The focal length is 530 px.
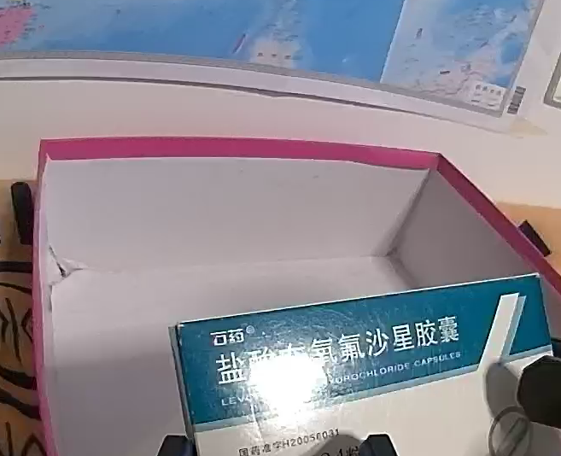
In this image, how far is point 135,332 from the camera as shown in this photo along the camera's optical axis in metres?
0.320

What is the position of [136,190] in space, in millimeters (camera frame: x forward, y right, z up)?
(329, -92, 26)

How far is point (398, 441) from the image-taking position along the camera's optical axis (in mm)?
125

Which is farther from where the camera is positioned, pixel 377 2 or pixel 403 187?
pixel 403 187

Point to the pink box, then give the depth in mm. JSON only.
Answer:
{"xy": [244, 152], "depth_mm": 343}

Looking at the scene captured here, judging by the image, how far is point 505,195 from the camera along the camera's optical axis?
0.500 m

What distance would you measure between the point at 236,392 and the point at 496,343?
0.259 feet

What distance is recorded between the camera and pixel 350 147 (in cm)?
37.0

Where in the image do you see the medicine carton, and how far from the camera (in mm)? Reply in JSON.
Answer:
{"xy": [364, 396], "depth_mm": 124}

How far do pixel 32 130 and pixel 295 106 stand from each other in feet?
0.631

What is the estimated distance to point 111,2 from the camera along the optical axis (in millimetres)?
310

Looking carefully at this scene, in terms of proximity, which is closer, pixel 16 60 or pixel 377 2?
pixel 16 60

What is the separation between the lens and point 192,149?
0.328 m

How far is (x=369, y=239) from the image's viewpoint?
1.424 feet

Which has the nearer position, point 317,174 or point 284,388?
point 284,388

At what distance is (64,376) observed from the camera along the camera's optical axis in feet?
0.909

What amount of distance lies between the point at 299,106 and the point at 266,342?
29.7 centimetres

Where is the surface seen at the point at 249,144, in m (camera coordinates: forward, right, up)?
(0.342, -0.020, 0.055)

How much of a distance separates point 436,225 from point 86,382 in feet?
0.927
